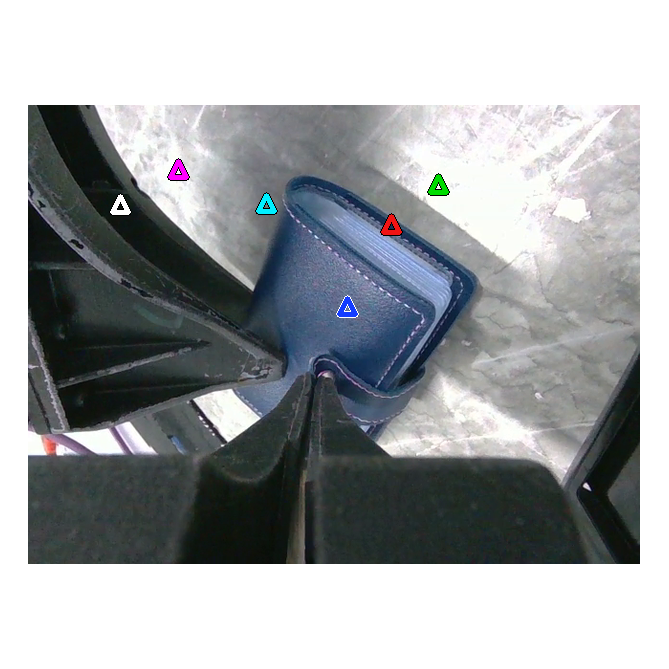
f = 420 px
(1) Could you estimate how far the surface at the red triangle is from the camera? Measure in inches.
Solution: 5.5 inches
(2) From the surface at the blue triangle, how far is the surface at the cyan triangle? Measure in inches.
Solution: 2.9 inches
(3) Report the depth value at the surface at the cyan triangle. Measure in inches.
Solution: 7.2 inches
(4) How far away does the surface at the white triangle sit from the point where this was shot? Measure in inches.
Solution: 5.5 inches
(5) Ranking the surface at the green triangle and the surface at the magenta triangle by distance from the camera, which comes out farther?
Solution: The surface at the magenta triangle
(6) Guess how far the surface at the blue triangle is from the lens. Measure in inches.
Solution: 5.4 inches
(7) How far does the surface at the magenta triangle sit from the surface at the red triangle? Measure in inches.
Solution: 5.2 inches
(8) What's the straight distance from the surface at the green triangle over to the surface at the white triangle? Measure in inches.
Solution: 4.2 inches
